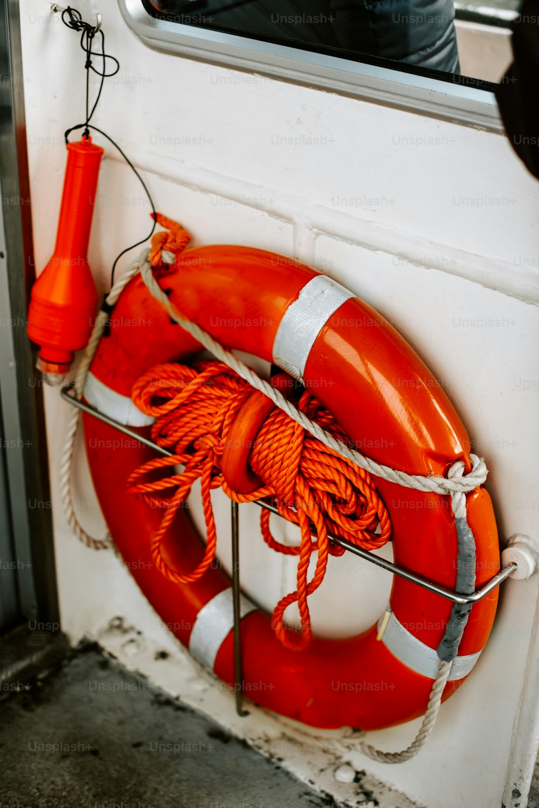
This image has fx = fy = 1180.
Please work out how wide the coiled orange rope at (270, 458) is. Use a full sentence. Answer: Side to side, the width of the coiled orange rope at (270, 458) is about 41cm.
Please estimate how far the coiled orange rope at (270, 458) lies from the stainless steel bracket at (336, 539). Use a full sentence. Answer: The distance of the coiled orange rope at (270, 458) from the stainless steel bracket at (336, 539) is about 15cm.
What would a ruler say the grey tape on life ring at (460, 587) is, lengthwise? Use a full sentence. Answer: At full length, the grey tape on life ring at (460, 587) measures close to 19cm.
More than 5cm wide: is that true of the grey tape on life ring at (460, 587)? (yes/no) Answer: No
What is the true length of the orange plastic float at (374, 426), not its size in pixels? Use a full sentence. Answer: The maximum extent of the orange plastic float at (374, 426) is roughly 73cm.
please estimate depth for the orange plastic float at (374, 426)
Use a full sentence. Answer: The z-distance from the camera to the orange plastic float at (374, 426) is 158cm.
